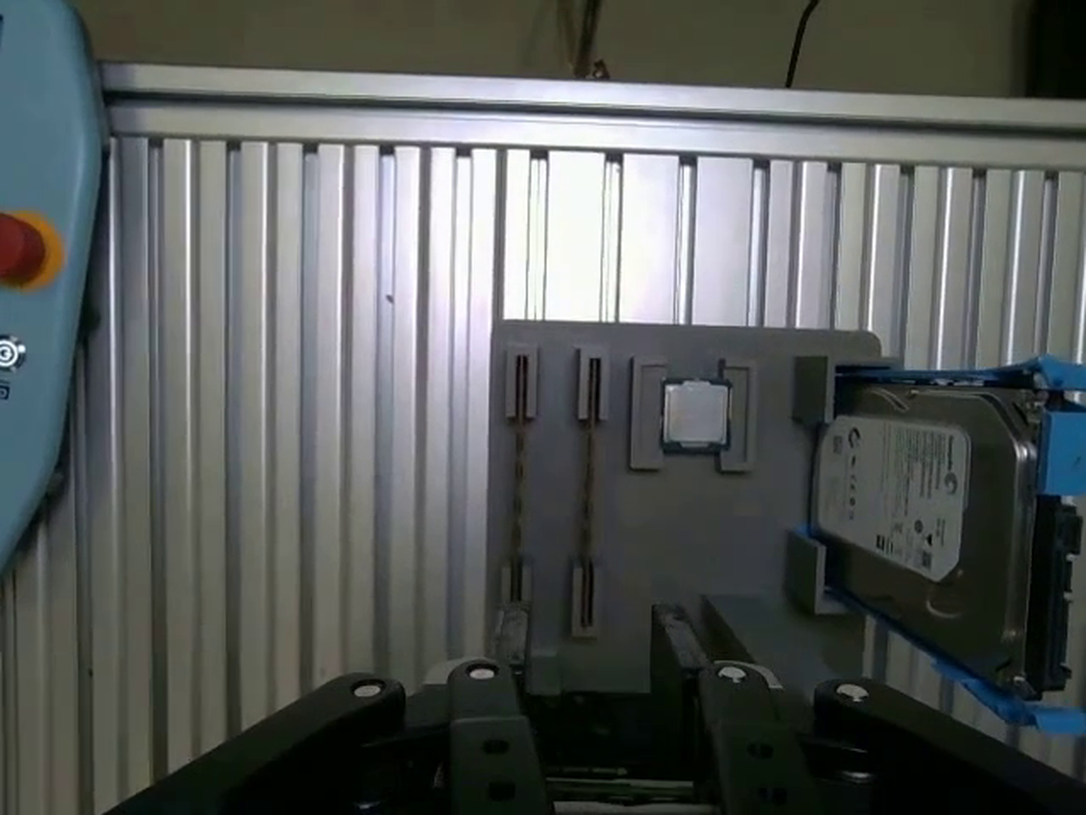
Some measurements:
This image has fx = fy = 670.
Let's figure out how wide the small square processor chip is. [m] Reply in plain English.
Just about 0.034 metres.
Kindly provide the distance between the red button at (14,247) and the grey fixture at (679,562). [m] Reply in plain English.
Straight line: 0.351 metres.
How far from the camera would you say the slatted metal table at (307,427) is (m)? Reply in plain English.
0.356 metres.
